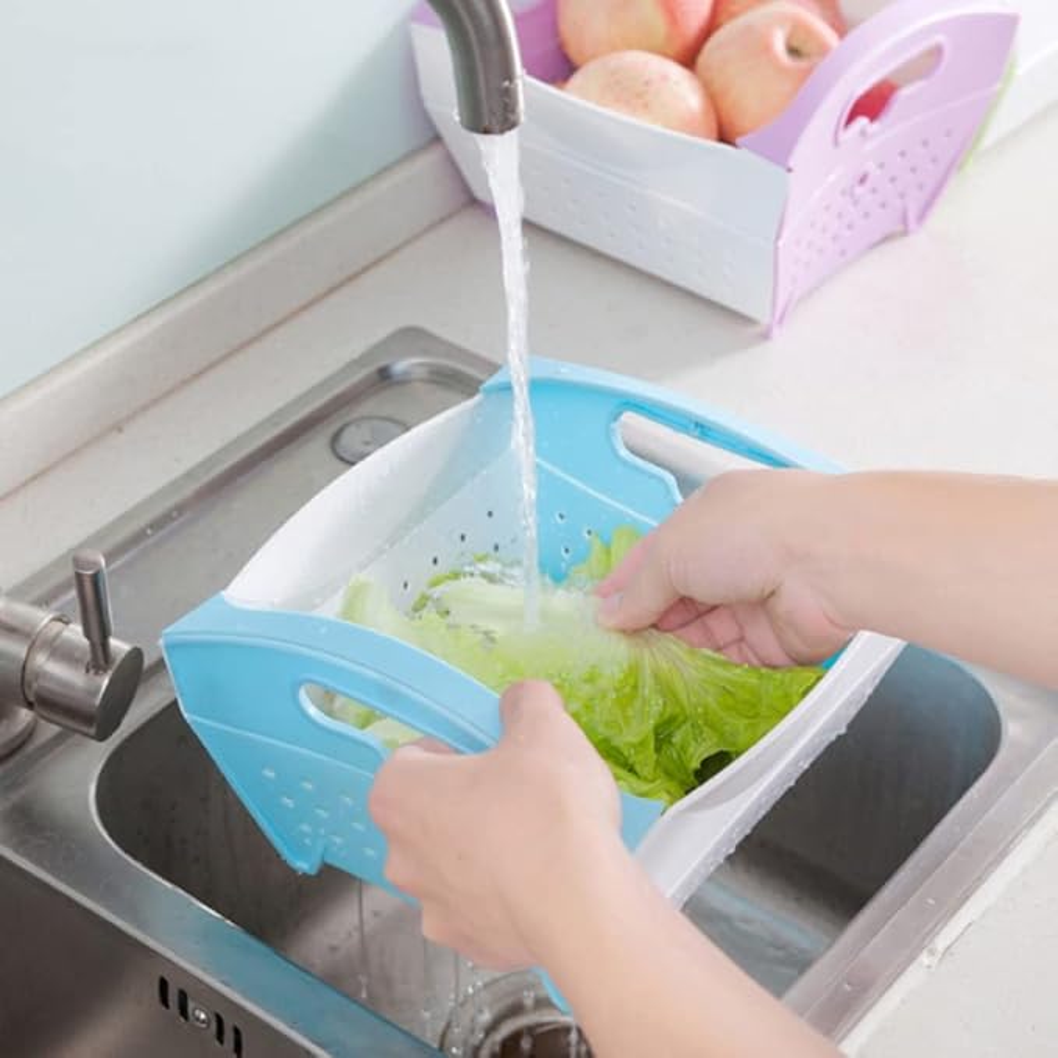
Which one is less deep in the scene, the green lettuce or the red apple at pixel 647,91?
the green lettuce

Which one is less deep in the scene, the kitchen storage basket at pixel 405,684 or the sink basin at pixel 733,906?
the kitchen storage basket

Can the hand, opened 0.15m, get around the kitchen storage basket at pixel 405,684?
no

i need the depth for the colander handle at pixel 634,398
1.3m

